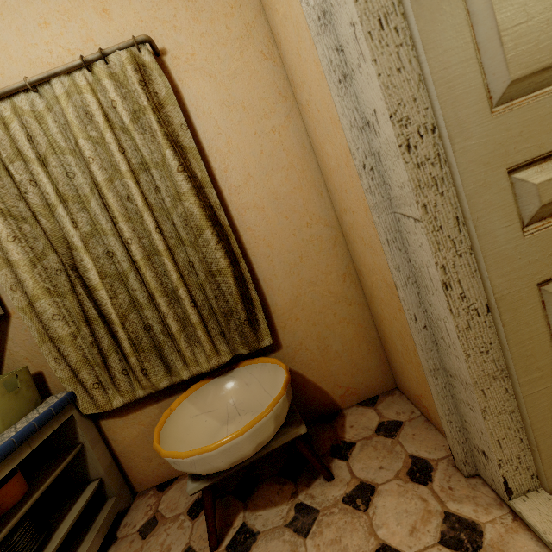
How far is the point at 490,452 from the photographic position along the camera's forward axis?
0.97 meters

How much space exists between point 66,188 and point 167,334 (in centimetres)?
92

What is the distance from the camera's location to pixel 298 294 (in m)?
1.69

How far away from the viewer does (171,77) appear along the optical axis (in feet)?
4.93

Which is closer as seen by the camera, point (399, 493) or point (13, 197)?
point (399, 493)

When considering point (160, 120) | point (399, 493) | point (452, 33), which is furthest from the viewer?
point (160, 120)

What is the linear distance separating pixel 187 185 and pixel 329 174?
0.75 metres

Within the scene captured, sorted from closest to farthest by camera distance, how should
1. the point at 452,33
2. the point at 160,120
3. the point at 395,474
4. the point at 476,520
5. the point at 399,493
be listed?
1. the point at 452,33
2. the point at 476,520
3. the point at 399,493
4. the point at 395,474
5. the point at 160,120

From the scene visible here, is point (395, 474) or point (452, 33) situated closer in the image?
point (452, 33)

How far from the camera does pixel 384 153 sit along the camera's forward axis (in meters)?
0.89

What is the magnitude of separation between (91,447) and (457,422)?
1884mm

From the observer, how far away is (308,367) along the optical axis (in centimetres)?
175

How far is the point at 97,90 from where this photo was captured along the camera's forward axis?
139cm

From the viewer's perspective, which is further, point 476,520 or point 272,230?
point 272,230

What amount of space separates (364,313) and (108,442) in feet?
5.89

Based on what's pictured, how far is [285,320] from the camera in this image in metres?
1.71

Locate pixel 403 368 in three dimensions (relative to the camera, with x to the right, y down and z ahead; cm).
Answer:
(71, 52, 155)

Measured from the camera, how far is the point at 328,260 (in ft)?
5.50

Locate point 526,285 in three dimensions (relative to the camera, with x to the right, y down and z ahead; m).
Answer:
(0.77, 0.03, 0.85)

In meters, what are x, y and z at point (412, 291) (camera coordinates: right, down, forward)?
(0.50, 0.06, 1.02)

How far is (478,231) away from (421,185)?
218mm

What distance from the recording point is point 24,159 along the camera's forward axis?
140 cm

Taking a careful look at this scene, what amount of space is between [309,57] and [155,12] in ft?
3.12
